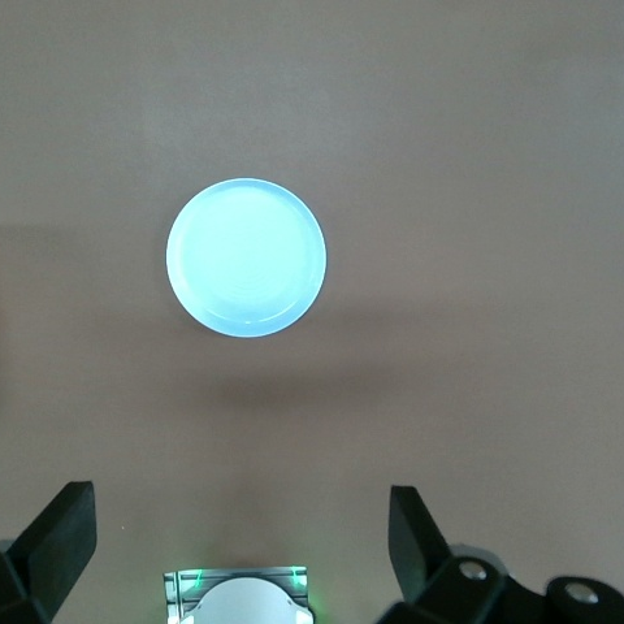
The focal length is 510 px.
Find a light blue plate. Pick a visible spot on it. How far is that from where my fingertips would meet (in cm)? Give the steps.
Where the fingertips would meet: pixel (247, 497), depth ≈ 16.4 cm
Light blue plate: pixel (246, 247), depth ≈ 59.6 cm
Ahead = object depth - fingertip depth = 59.6 - 16.4 = 43.2 cm
Right of the fingertips ≈ -2.9 cm
Down from the fingertips ≈ -13.8 cm
Total distance = √(ahead² + right² + down²) = √(43.2² + (-2.9)² + (-13.8)²) = 45.4 cm
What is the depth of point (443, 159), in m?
0.58
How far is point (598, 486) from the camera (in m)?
0.69
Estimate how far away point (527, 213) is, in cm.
60.2
